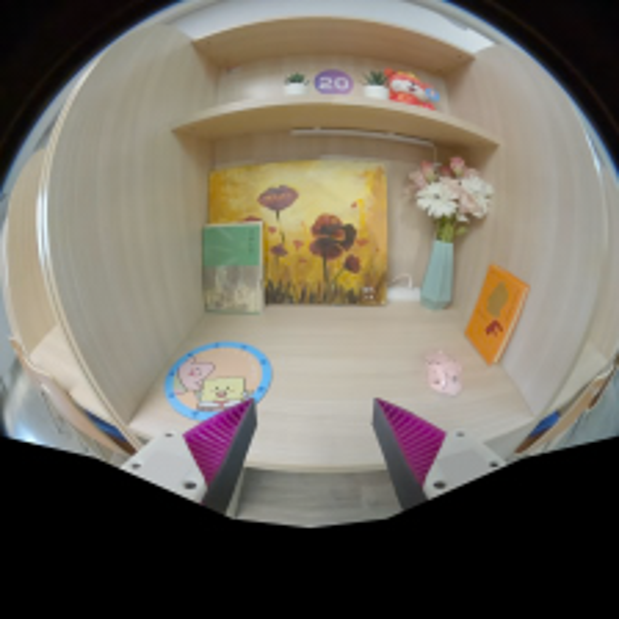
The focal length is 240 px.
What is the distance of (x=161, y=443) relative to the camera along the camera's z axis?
0.083 meters

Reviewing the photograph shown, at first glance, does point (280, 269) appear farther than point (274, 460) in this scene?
Yes

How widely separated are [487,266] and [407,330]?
0.879 feet

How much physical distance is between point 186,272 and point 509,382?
2.573 ft

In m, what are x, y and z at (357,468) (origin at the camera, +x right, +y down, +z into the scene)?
(0.064, 0.214, 0.268)

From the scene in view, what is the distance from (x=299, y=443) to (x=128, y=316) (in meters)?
0.349

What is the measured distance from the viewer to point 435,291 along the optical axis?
0.591m

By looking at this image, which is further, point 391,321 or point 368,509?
point 368,509

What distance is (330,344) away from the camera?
0.515 meters

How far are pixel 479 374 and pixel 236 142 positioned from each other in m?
0.863

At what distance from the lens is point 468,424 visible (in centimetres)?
29.3

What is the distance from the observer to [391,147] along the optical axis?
1.807 ft

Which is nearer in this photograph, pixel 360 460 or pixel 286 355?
pixel 360 460

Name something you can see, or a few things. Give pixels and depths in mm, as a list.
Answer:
- round mouse mat [219,377]: 420 mm
- green book [233,266]: 607 mm
- flower painting [299,236]: 616 mm
- orange card [496,310]: 401 mm
- pale wooden desk [332,366]: 452 mm

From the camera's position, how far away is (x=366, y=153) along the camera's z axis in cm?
56.7

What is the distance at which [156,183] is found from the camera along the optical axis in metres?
0.357

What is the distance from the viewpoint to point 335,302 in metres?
0.659

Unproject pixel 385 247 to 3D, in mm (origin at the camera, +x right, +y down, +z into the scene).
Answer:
(200, -162, 606)
